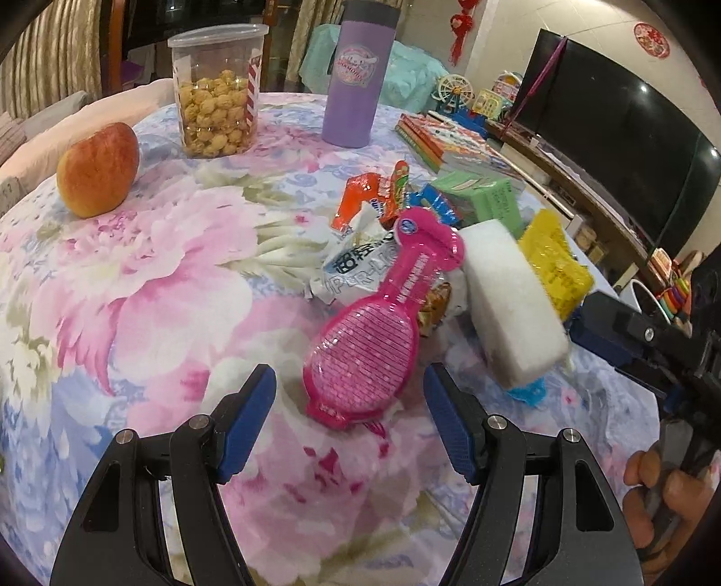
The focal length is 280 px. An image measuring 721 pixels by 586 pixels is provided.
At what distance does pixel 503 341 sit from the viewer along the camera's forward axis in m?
0.10

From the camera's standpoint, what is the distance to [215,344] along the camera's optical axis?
0.13 metres

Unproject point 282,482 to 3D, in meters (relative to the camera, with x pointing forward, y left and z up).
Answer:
(0.095, 0.027, -0.078)

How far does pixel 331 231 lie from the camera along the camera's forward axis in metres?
0.19

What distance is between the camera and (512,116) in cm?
108.6

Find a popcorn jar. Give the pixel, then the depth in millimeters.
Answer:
(216, 90), 194 millimeters

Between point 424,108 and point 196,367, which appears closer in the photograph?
point 196,367

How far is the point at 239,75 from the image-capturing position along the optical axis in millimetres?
193

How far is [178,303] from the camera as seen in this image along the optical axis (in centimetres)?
13.5

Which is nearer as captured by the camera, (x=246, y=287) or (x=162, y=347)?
(x=162, y=347)

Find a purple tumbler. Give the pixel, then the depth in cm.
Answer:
[358,76], 23.6 cm

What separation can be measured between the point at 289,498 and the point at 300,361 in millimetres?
66

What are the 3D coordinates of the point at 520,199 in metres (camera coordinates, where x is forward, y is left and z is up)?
(0.331, -0.254, 0.140)

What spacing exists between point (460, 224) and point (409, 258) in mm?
63

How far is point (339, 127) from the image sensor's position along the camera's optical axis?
11.50 inches

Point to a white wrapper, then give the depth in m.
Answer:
[355,266], 0.130 m

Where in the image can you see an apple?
(97, 169)

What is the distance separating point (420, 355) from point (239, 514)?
0.390ft

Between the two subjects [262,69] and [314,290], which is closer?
[314,290]

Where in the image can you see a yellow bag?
[554, 257]

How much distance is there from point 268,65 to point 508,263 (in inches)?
108.72

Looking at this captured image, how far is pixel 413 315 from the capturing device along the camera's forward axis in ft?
0.39

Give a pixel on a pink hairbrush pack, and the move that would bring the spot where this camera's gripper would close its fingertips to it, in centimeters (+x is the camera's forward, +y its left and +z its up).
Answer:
[373,342], offset (-1.7, -1.1, 1.6)
